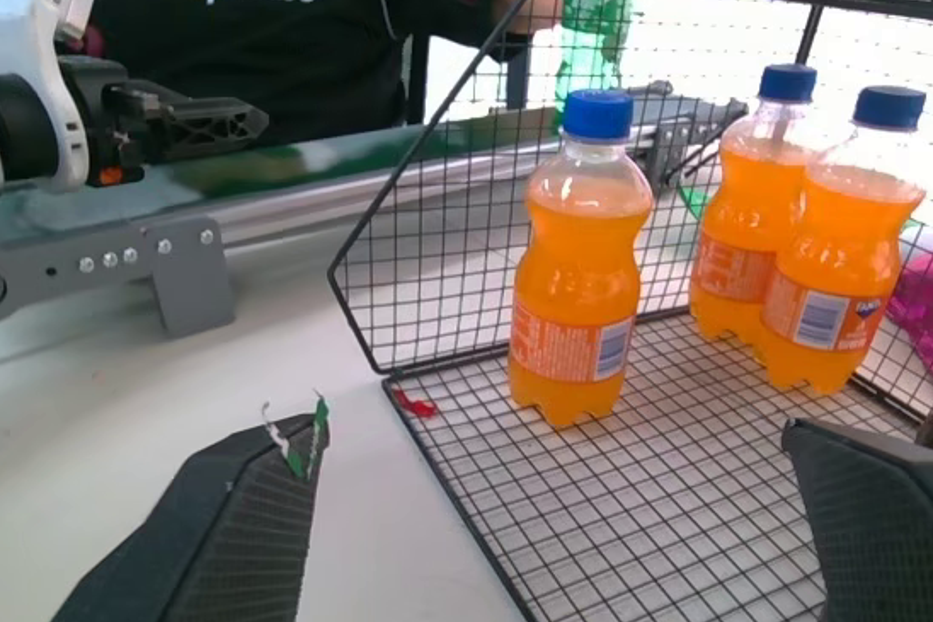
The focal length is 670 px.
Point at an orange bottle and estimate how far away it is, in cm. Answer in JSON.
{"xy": [767, 149], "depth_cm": 36.8}
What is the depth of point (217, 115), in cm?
37.3
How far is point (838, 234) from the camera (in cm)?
33.3
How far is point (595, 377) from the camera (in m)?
0.33
